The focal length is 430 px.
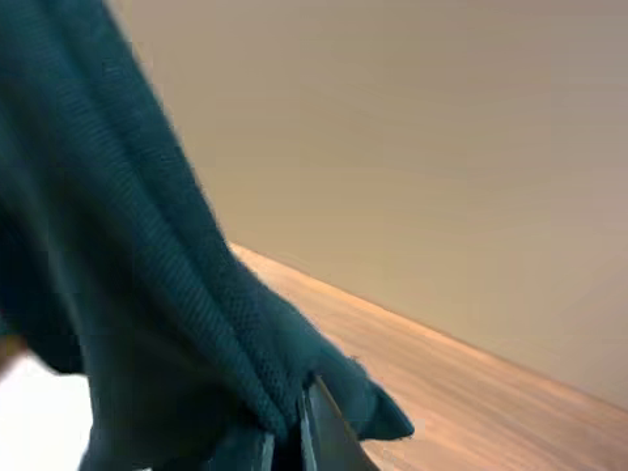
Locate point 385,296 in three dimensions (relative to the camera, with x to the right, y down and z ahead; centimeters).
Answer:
(11.4, 9.8, 69.0)

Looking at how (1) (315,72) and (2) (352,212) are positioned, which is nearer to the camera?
(1) (315,72)

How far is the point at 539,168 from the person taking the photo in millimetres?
474

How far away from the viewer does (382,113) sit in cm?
52.2

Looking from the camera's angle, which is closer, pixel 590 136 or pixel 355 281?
pixel 590 136

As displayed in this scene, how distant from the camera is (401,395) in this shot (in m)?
0.580

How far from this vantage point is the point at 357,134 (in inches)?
21.80

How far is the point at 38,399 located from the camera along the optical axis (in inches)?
20.35

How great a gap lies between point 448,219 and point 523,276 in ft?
0.398

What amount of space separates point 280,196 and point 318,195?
7.1 centimetres

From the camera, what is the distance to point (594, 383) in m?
0.596

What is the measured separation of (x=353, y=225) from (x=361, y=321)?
0.155 meters

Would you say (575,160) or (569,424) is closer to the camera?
(575,160)

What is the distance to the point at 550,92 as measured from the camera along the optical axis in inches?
16.87

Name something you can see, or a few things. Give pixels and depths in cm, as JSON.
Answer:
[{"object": "beige wall", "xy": [471, 156], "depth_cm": 50.1}]

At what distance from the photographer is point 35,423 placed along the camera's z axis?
1.623 feet

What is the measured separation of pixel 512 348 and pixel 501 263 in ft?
0.500

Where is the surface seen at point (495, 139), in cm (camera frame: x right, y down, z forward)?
(20.1, -10.7, 47.8)
